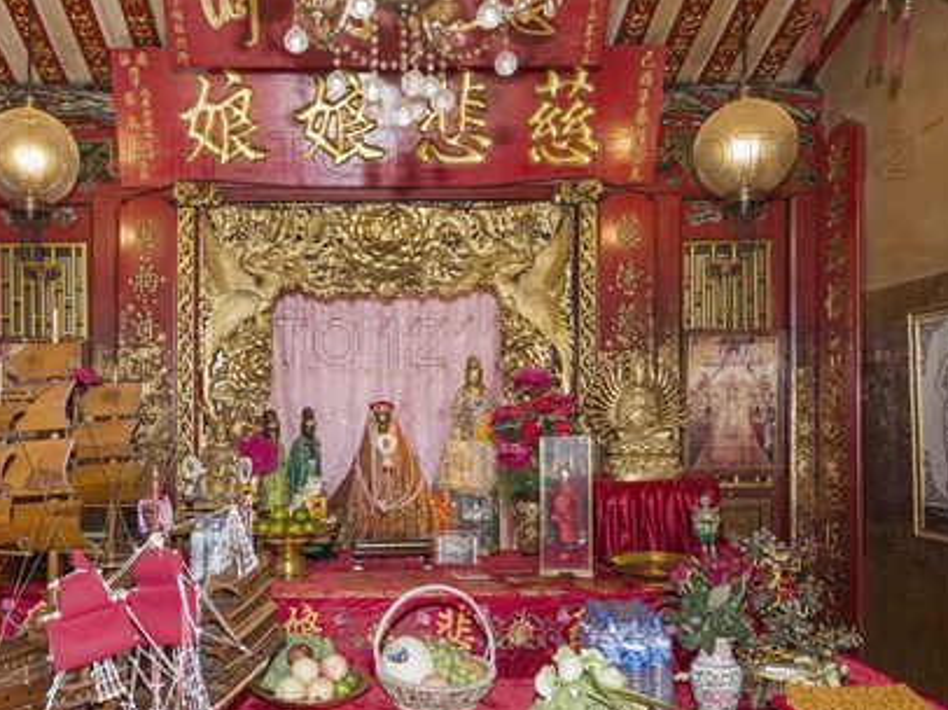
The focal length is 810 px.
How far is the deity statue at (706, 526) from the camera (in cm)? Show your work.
Edge pixels: (706, 491), (706, 555)
True span ≈ 31.1 cm
Span in pixels = 555 - 491 = 64 px
Distance from the camera = focal length × true span / span in pixels = 810 × 31.1 / 64 = 393.6 cm
